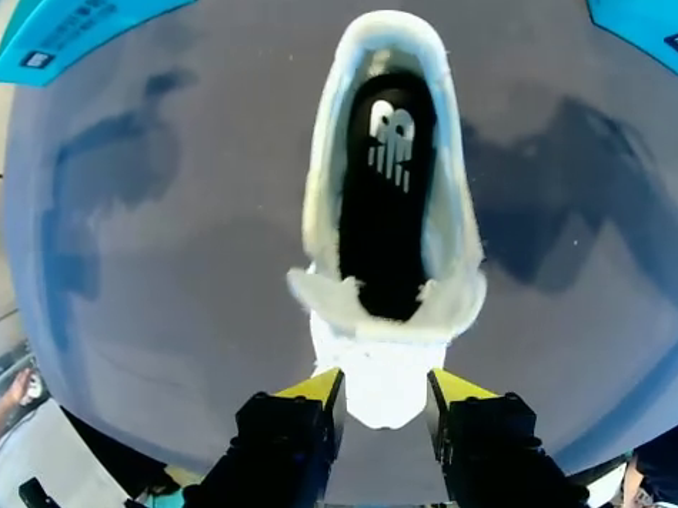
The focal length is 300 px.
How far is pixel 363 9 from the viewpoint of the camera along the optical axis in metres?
0.192

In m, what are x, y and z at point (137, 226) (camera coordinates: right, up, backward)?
(-0.214, 0.029, -0.264)

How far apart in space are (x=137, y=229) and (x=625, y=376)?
619mm

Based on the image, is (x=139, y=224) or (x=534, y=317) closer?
(x=534, y=317)

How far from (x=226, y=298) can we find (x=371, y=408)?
0.162m

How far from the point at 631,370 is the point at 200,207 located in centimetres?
54.8

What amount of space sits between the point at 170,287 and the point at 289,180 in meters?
0.167

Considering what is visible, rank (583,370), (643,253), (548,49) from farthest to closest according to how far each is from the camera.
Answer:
(583,370), (643,253), (548,49)

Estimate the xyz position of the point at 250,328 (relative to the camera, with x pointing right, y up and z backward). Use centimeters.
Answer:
(-8.6, -7.0, -27.2)

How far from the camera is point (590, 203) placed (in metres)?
0.203

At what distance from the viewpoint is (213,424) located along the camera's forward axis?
0.317m

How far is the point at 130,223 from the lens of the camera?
265mm

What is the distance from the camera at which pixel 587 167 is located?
196 millimetres

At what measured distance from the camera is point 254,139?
230 mm

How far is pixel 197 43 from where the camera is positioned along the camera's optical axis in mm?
214

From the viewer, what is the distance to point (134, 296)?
28.5 cm

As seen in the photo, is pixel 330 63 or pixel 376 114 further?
pixel 330 63

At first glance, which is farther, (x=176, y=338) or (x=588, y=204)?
(x=176, y=338)

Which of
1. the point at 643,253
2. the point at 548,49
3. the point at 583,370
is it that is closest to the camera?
the point at 548,49

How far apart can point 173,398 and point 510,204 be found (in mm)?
439

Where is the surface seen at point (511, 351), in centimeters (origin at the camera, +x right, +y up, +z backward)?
(16.5, -9.6, -24.6)

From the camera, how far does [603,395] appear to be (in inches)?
9.72

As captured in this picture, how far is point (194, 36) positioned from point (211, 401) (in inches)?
15.44
